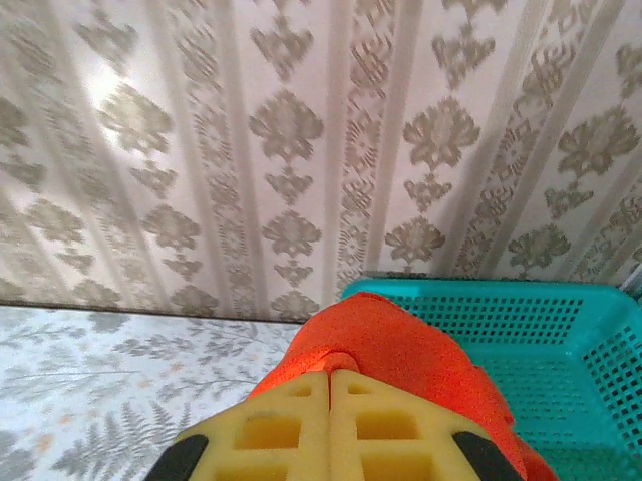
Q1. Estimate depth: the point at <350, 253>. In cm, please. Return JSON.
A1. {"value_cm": 46.6}

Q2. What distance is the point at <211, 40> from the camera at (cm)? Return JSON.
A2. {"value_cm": 30.8}

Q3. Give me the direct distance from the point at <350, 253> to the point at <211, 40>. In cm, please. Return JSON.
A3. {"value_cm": 26.4}

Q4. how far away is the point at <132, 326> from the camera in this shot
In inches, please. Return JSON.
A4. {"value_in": 21.3}

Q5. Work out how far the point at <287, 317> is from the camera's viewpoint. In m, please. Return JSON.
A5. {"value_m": 0.560}

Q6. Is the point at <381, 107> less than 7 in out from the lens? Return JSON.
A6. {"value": false}

